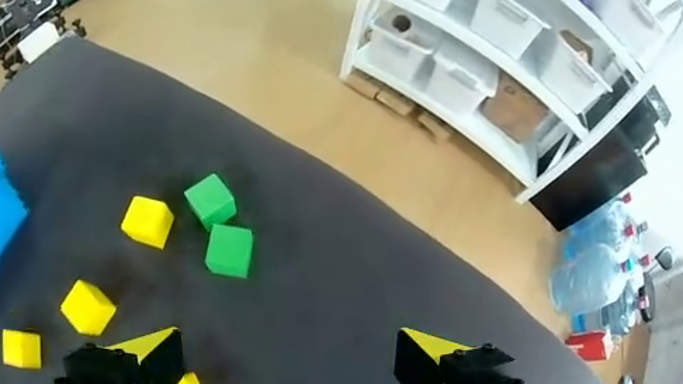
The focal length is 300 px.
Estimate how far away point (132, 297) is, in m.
0.211
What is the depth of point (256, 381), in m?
0.197
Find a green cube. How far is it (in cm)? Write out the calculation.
Pixel: (229, 249)
Edge pixels: (208, 247), (250, 254)
Apparent size = √((250 - 208)² + (254 - 247)²) = 43 px
Physical size ≈ 3.0 cm
Depth = focal length · physical size / apparent size = 300 · 3.0 / 43 = 20.9 cm
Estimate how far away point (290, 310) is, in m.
0.220
